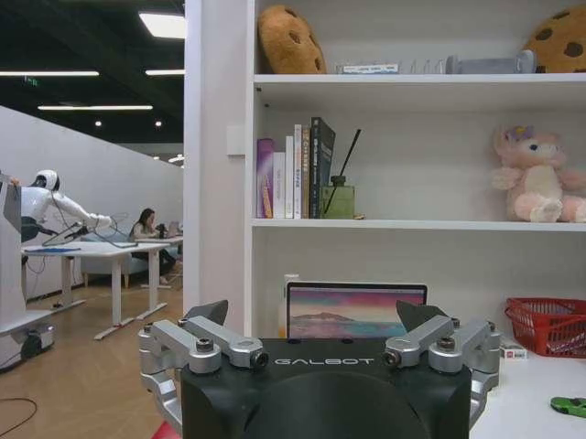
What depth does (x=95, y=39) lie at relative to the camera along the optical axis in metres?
4.814

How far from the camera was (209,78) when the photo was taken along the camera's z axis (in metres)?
1.113

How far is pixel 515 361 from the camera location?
88.5cm

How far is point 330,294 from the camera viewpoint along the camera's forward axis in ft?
2.522

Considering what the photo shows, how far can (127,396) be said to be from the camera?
209.8cm

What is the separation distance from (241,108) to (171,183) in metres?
5.458

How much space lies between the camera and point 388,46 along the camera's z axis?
1.061 meters

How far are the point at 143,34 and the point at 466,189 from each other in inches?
231.86

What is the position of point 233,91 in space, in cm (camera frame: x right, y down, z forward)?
(-19.0, -41.3, 110.9)

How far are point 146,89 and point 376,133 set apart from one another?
6.019 meters

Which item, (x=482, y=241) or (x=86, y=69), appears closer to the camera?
(x=482, y=241)

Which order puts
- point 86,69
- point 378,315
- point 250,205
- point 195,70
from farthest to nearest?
1. point 86,69
2. point 195,70
3. point 250,205
4. point 378,315

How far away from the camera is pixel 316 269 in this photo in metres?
1.106

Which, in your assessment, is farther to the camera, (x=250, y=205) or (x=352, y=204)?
(x=352, y=204)

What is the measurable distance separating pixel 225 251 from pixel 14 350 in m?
2.266

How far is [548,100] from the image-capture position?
94.1 centimetres

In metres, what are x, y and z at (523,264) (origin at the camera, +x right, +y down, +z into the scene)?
(0.681, 0.120, 1.065)

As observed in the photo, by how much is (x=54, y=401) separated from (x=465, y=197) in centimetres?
238.4

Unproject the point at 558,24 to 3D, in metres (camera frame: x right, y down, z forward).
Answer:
(0.699, -0.533, 0.950)

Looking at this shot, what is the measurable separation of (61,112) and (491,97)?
21.050 feet

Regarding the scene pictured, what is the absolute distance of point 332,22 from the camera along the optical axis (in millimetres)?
1068

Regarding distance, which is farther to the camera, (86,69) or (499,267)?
(86,69)

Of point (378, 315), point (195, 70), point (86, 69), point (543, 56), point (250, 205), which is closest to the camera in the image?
point (378, 315)
